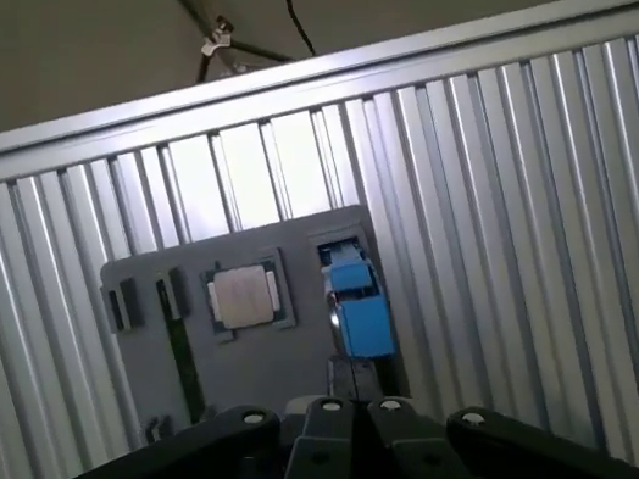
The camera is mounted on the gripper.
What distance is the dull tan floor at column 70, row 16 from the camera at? 107.5 centimeters.
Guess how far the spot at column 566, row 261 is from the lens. 37.0 centimeters.
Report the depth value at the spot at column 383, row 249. 36.5 centimeters.
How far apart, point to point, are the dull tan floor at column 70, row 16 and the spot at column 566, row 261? 116.3 centimeters.
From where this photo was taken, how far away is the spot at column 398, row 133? 35.8 centimeters.
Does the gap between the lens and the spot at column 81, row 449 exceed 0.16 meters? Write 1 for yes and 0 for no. 1
